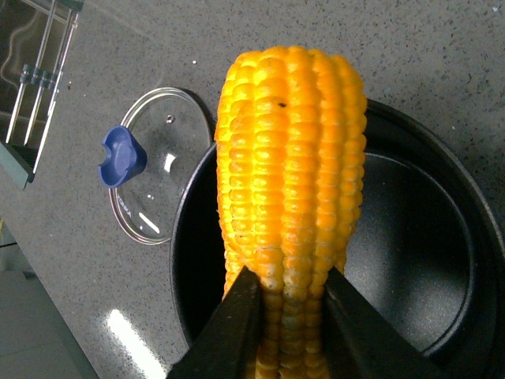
Prompt: After a quarter turn to the left, which edge would the lid at (167, 122) be closer to, the bottom or top? Return JSON.
Response: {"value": "bottom"}

Prompt: If this photo were flipped top to bottom, would the lid at (167, 122) appear to the left or right of the corn at (289, 138)? Return JSON.
Response: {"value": "left"}

Prompt: Suppose a depth sensor read the corn at (289, 138) as exactly as far away as the lid at (167, 122), and the reading for the lid at (167, 122) was accurate. Was the reading for the corn at (289, 138) too low or too high? Return JSON.
Response: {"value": "too high"}

